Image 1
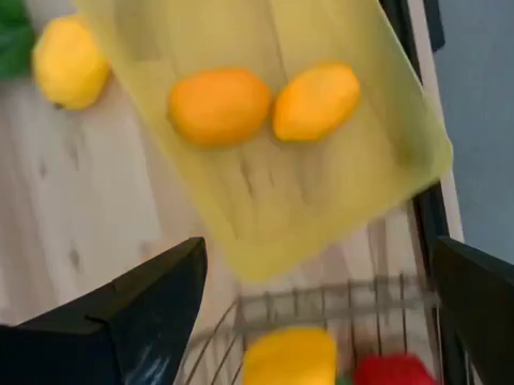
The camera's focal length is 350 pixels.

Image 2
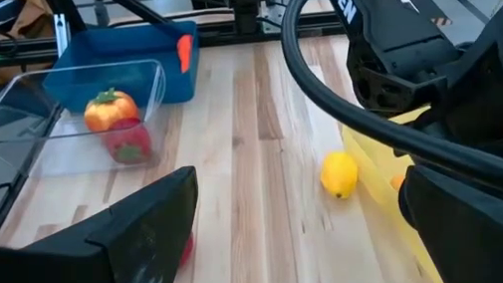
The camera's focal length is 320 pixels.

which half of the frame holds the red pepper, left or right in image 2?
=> left
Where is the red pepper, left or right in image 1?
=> right
